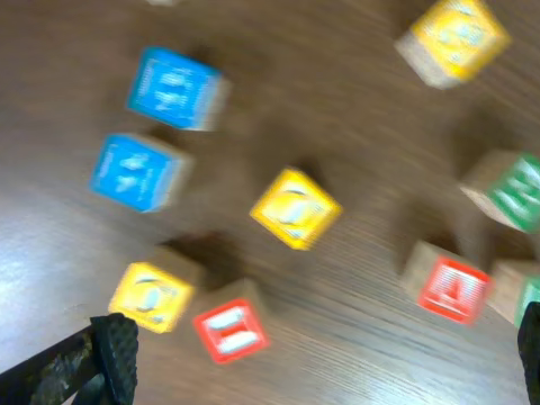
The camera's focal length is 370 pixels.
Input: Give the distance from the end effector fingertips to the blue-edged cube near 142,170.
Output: 0.125 metres
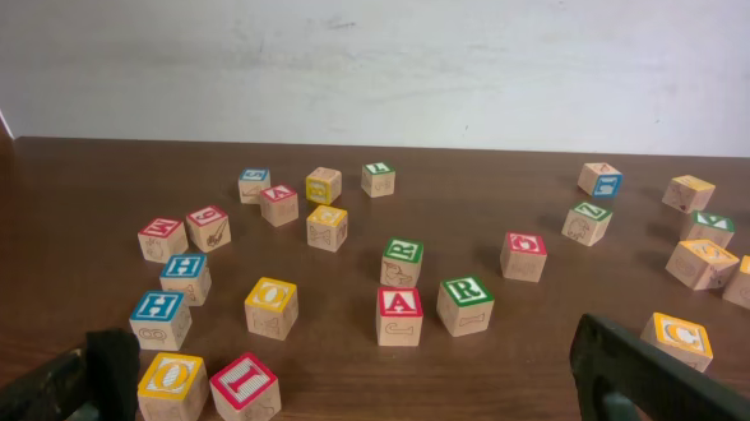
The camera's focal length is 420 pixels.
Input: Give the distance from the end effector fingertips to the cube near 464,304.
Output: 0.227 metres
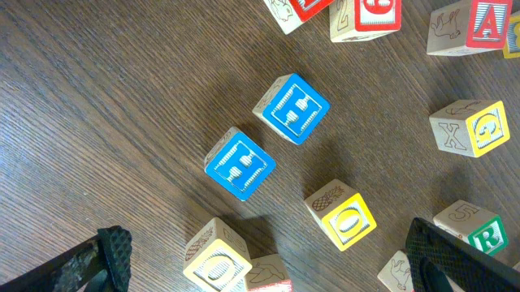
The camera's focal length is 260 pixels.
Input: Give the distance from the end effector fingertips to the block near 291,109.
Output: 0.078 metres
